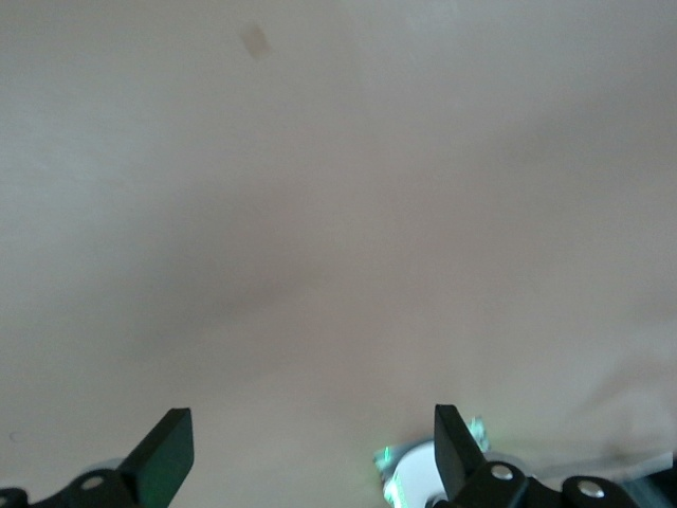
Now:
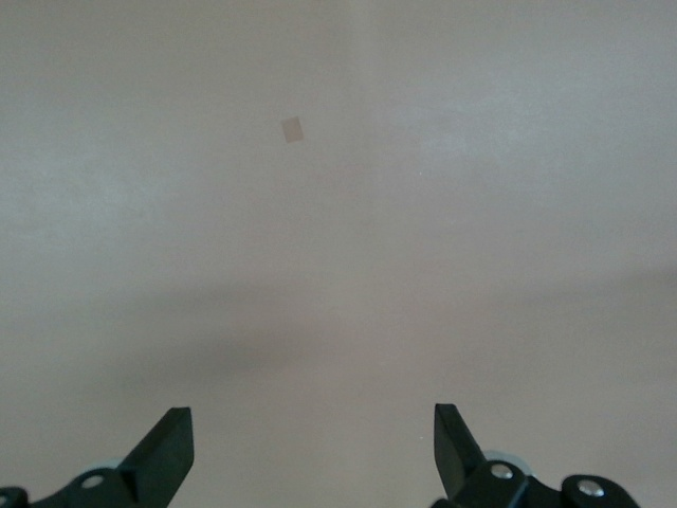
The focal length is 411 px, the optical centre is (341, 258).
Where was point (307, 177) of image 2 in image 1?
[287, 95]
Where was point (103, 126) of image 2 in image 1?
[37, 94]
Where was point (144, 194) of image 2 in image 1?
[114, 161]
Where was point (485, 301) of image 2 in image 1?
[506, 183]
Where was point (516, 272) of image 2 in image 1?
[536, 144]
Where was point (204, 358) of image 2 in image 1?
[234, 311]
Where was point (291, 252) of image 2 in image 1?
[292, 183]
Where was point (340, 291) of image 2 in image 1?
[353, 211]
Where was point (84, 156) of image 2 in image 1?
[30, 135]
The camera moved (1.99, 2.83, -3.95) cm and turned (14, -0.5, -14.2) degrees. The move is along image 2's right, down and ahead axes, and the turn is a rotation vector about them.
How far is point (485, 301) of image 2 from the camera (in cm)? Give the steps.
Same point in image 1: (506, 183)
Lens distortion: small
With the camera's turn undone = (506, 183) rotated by (-14, 0.5, 14.2) degrees = (511, 326)
Shift in x = 511 - 485 = 26 px
Pixels from centre = 511 - 341 = 170 px
Depth = (focal length * move right - pixels from centre * move ahead) / shift = (411 * 1.99 - 170 * (-3.95)) / 26 = (817.89 - (-671.5)) / 26 = 1489.39 / 26 = 57.3 cm
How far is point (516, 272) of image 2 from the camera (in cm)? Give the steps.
Same point in image 1: (536, 144)
Lens distortion: small
With the camera's turn undone = (536, 144) rotated by (-14, 0.5, 14.2) degrees = (545, 296)
Shift in x = 545 - 516 = 29 px
Pixels from centre = 545 - 341 = 204 px
Depth = (focal length * move right - pixels from centre * move ahead) / shift = (411 * 1.99 - 204 * (-3.95)) / 29 = (817.89 - (-805.8)) / 29 = 1623.69 / 29 = 56.0 cm
